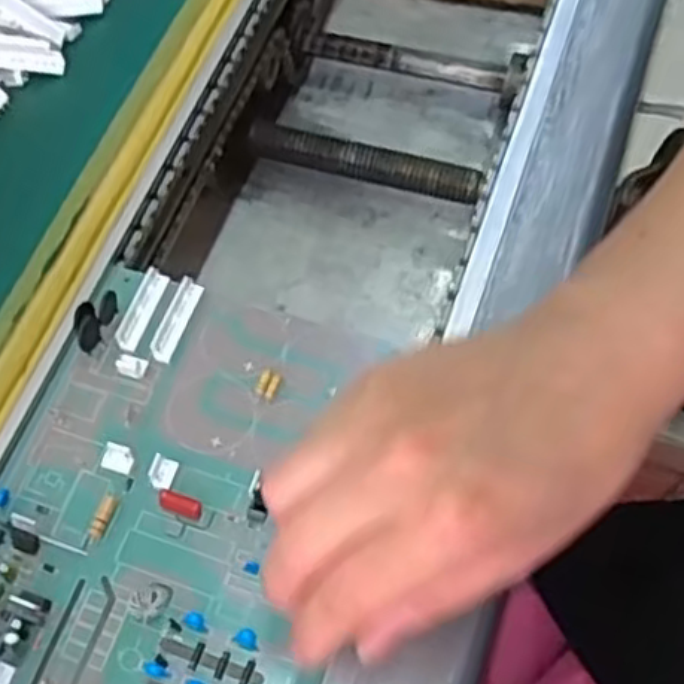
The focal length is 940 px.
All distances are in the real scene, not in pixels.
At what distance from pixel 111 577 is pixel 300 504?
104mm

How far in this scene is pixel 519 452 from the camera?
0.264 m

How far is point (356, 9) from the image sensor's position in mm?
657

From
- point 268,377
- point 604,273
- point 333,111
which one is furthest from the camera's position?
point 333,111

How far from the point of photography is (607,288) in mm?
303

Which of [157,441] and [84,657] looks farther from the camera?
[157,441]

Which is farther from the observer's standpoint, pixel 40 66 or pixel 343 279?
pixel 343 279

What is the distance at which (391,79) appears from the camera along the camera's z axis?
2.017ft

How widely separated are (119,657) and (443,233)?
1.071ft

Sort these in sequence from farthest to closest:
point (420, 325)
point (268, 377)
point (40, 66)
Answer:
1. point (420, 325)
2. point (40, 66)
3. point (268, 377)

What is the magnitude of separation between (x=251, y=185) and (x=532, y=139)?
7.45 inches

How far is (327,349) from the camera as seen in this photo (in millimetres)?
399

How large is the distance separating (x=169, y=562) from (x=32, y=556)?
5.3 centimetres

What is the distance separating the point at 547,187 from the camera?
430 millimetres

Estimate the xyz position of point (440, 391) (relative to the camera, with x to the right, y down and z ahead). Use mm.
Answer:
(27, 15, 279)

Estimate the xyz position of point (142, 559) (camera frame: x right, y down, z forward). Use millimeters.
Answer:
(-75, 82, 341)

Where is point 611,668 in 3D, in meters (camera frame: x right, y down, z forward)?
(0.113, 0.140, 0.411)

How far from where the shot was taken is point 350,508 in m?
0.265

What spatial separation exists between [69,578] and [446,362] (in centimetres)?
16.2

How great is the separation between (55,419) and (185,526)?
0.073m

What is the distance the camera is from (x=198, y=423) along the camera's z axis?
373 millimetres

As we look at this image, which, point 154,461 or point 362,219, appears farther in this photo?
point 362,219

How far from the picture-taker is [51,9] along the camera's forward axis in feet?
1.532
